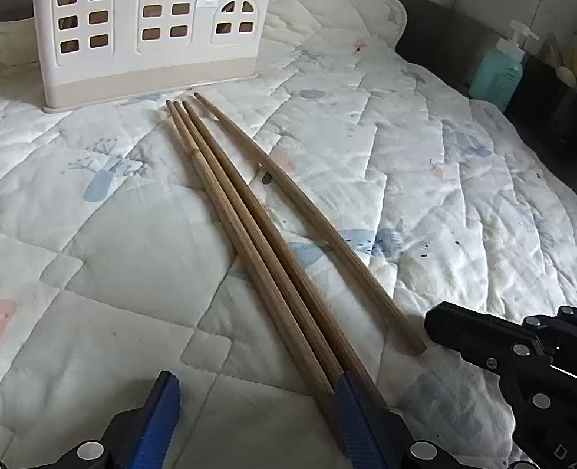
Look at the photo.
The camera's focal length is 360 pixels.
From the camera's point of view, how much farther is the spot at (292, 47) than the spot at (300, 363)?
The gap is 287 mm.
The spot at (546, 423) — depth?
Looks like 80 mm.
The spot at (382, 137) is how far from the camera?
About 281 mm from the camera.
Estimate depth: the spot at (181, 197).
Looks like 182 mm.
